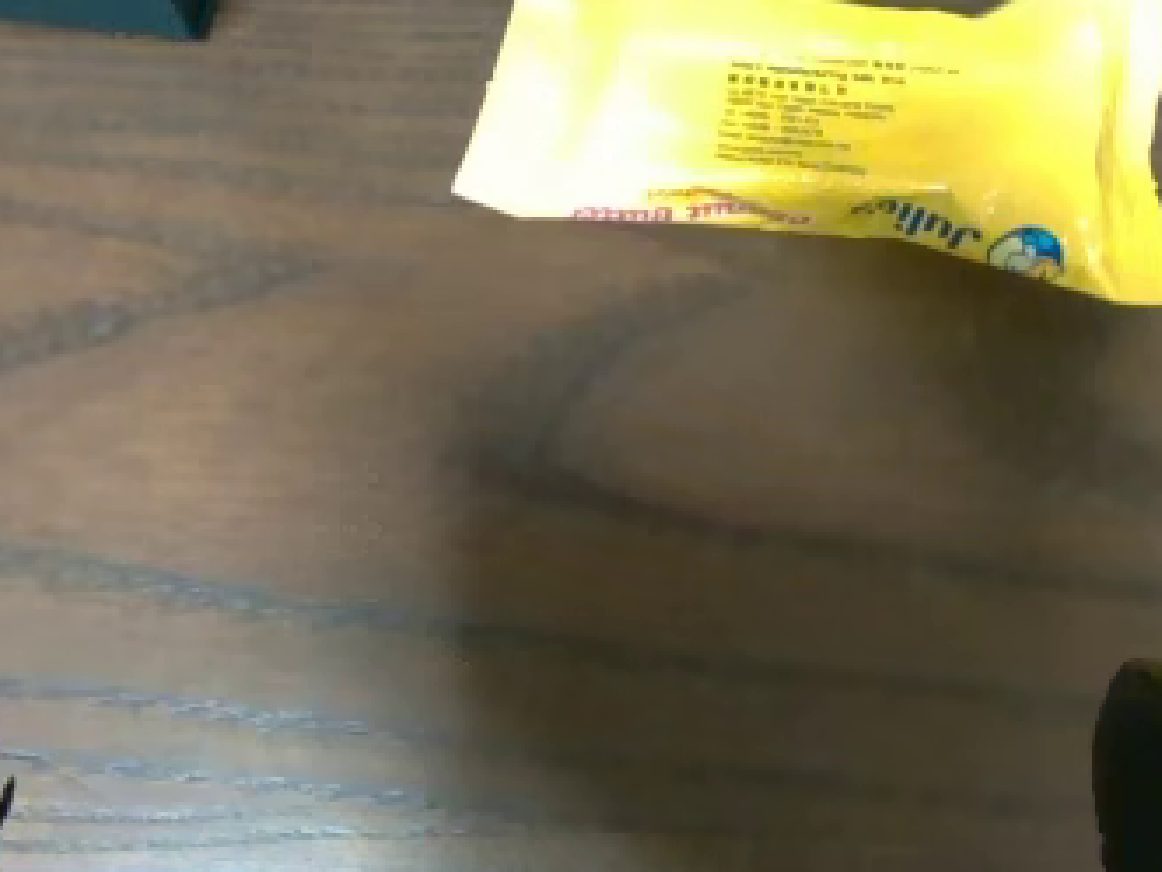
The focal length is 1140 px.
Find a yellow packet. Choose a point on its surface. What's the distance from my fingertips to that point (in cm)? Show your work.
Where the fingertips would meet: pixel (522, 756), depth ≈ 9.5 cm
Yellow packet: pixel (712, 99), depth ≈ 20.3 cm
Forward = object depth − fingertip depth = 20.3 − 9.5 = 10.8 cm
Right of the fingertips ≈ 3.4 cm
Down from the fingertips ≈ -7.7 cm
Straight-line distance = √(forward² + right² + down²) = √(10.8² + 3.4² + (-7.7)²) = 13.7 cm
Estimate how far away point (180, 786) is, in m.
0.19
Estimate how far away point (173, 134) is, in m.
0.23
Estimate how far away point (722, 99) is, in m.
0.20
